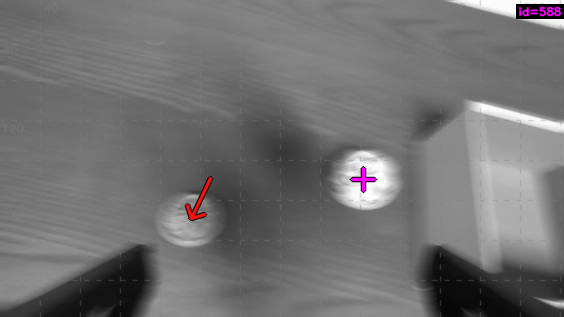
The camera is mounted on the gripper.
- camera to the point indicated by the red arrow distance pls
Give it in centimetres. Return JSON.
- {"result_cm": 27.9}
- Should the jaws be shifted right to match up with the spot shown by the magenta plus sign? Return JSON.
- {"result": true}
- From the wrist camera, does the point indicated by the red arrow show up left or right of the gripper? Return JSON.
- {"result": "left"}
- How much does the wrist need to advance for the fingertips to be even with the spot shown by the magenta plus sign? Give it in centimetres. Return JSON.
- {"result_cm": 17.9}
